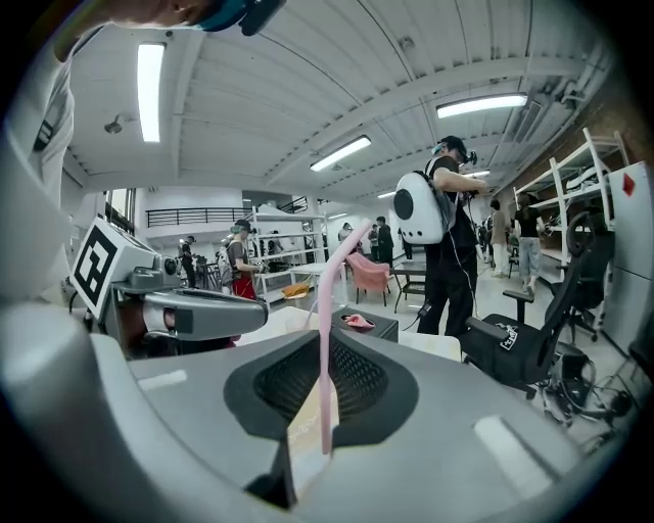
From the camera's point of view, is point (x=320, y=124) or point (x=367, y=159) farther away? Point (x=367, y=159).
From the camera's point of view, is point (x=258, y=152) or point (x=427, y=347) farther away? Point (x=258, y=152).
From the camera's point of view, is point (x=259, y=186) or point (x=370, y=281) farther away? Point (x=259, y=186).
What's the straight distance from point (x=427, y=347) over to point (x=370, y=281)? 2.13 meters.
How far is it from point (x=320, y=124) over to point (x=217, y=132)? 1.53 meters.
